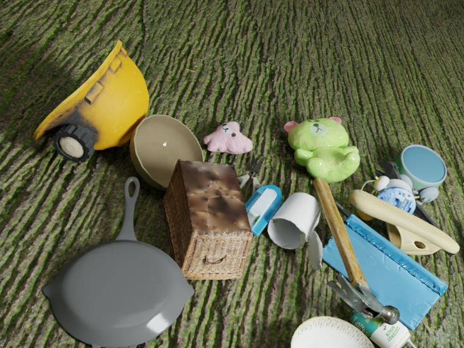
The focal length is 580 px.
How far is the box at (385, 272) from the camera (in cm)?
111.2
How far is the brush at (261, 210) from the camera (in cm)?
108.9
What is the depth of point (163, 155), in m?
1.06
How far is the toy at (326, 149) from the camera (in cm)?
129.3
